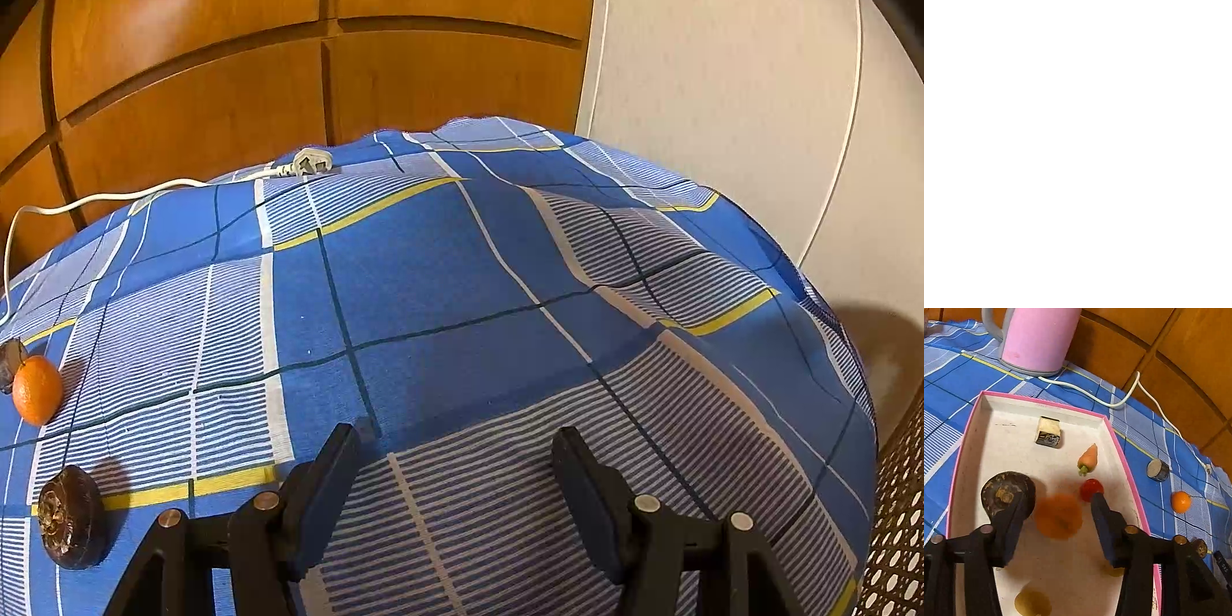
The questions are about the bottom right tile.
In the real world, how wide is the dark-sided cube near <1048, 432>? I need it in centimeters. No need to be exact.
3 cm
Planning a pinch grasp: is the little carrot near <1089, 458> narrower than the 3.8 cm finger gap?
yes
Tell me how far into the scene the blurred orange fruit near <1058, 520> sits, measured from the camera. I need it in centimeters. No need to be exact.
15 cm
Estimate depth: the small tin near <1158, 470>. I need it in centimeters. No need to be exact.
25 cm
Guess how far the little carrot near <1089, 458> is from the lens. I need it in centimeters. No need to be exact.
20 cm
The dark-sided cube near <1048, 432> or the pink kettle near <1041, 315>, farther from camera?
the pink kettle
